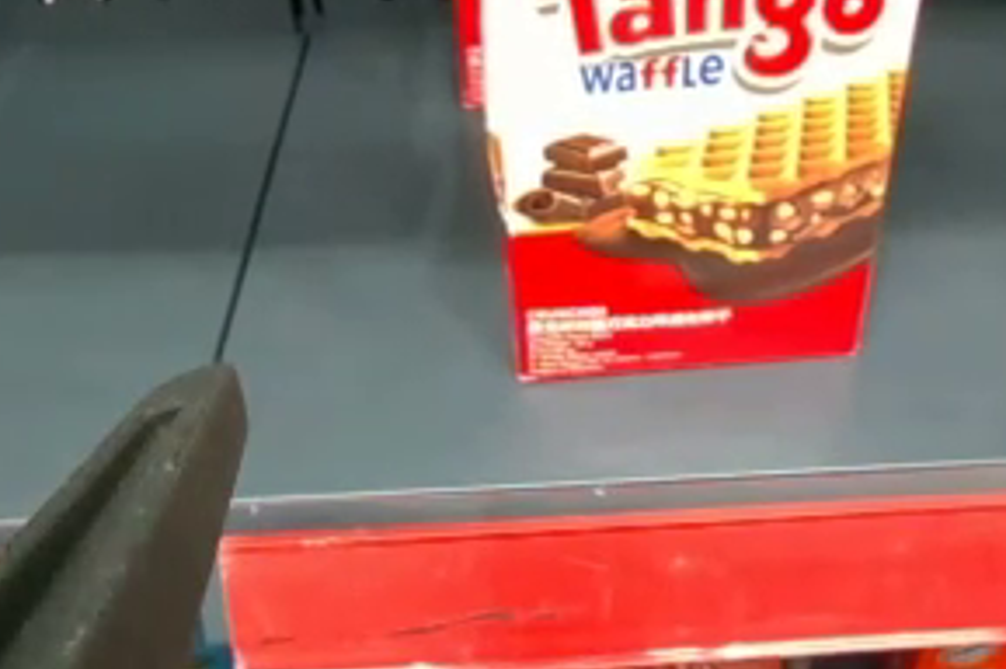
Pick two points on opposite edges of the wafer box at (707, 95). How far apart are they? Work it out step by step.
Actual size ≈ 10.0 cm
Edges: (482, 95), (906, 95)
Size in the image = 906 - 482 = 424 px
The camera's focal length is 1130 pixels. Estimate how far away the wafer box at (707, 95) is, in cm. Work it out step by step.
Distance from the camera = focal length · actual size / size in the image = 1130 · 10.0 / 424 = 26.7 cm
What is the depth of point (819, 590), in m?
0.287
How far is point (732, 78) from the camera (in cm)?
26.1
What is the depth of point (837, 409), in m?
0.303
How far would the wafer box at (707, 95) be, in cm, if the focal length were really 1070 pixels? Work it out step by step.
Distance from the camera = focal length · actual size / size in the image = 1070 · 10.0 / 424 = 25.2 cm
